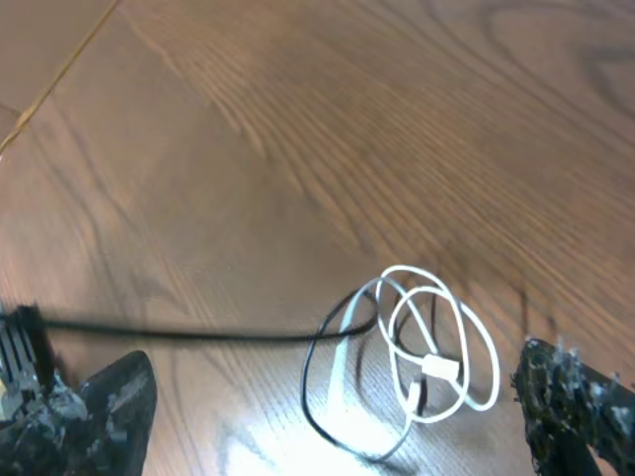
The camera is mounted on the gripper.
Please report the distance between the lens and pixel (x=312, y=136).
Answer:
46.4 cm
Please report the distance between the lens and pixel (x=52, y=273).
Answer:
62.5 cm
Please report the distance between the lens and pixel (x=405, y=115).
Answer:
41.7 cm
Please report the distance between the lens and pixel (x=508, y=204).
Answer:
34.8 cm
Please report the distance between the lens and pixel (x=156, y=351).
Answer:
48.6 cm
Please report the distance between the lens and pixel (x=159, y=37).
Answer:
66.2 cm
